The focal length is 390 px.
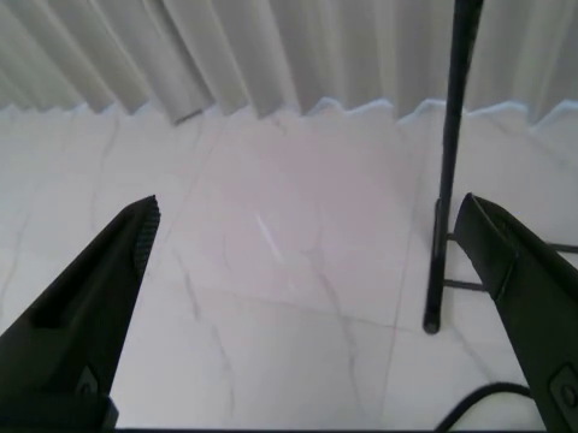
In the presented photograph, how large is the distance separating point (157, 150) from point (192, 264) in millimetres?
573

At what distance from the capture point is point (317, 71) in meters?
1.374

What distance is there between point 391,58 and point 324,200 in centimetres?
48.5

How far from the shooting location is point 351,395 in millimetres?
941

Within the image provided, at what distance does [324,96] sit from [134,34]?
0.720m

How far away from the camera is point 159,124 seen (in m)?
1.649

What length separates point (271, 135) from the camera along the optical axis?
1.478 metres

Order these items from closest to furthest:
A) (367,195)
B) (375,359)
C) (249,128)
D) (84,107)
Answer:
(375,359) → (367,195) → (249,128) → (84,107)

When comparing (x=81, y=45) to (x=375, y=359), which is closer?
(x=375, y=359)

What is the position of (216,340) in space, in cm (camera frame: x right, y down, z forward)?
(-20.3, 34.8, 108.1)

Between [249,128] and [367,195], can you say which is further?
[249,128]

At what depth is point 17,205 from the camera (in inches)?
61.55

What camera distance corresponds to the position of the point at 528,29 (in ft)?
3.564

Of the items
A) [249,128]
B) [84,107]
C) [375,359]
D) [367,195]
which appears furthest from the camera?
[84,107]

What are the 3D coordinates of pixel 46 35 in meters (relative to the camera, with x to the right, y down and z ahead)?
(-0.931, -0.696, 1.465)

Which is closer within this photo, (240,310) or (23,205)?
(240,310)

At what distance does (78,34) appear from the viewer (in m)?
1.422

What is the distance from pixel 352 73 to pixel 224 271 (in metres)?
0.784

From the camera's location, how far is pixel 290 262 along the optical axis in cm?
117.1

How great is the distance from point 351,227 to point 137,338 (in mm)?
709

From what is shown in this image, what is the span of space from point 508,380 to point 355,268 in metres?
0.440

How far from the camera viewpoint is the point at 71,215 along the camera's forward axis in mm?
1464

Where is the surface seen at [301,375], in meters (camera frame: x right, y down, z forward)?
(0.032, 0.404, 0.987)
